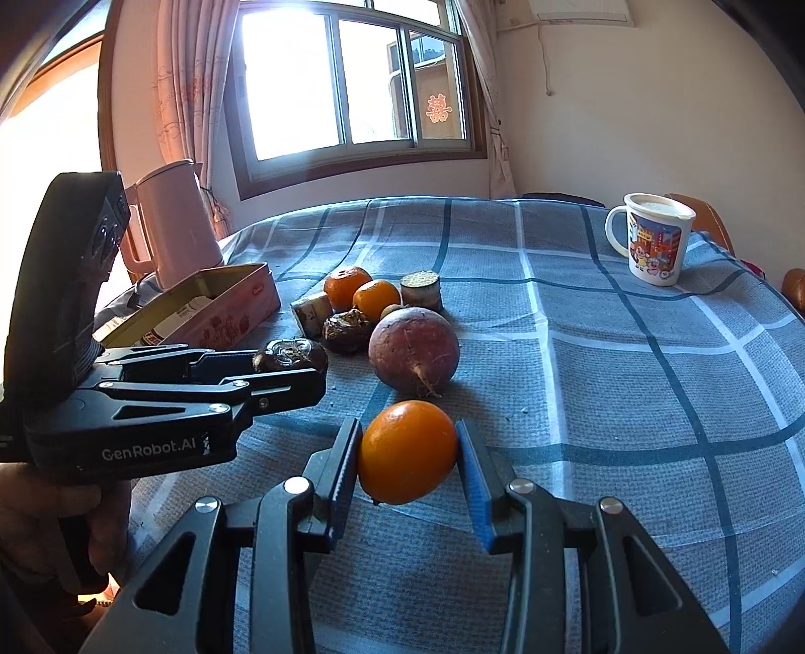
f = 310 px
[request] Is the pink kettle most distant from the right or left edge of the photo?
[A] left [B] right
[reply] [B]
[request] If I tell someone to run a cable straight from the camera to one object, which needs less cable, the small orange citrus fruit at [378, 294] or the pink kettle?
[A] the small orange citrus fruit [B] the pink kettle
[reply] [A]
[request] Zoomed in at the top of this image and scrolling down, which of the pink kettle or the large reddish-purple round fruit at [412, 346] comes into view first?
[A] the large reddish-purple round fruit [B] the pink kettle
[reply] [B]
[request] Turn the image a quarter turn anticlockwise: which of the large reddish-purple round fruit at [412, 346] or the pink kettle is then nearer the left-hand edge?
[A] the pink kettle [B] the large reddish-purple round fruit
[reply] [A]
[request] If this photo were flipped left to right, would the pink kettle appear to the left or right of the small orange citrus fruit at [378, 294]?
[A] left [B] right
[reply] [B]
[request] Towing the pink kettle and the small orange citrus fruit at [378, 294] away from the lens together, is the small orange citrus fruit at [378, 294] the trailing one?
[A] no [B] yes
[reply] [B]
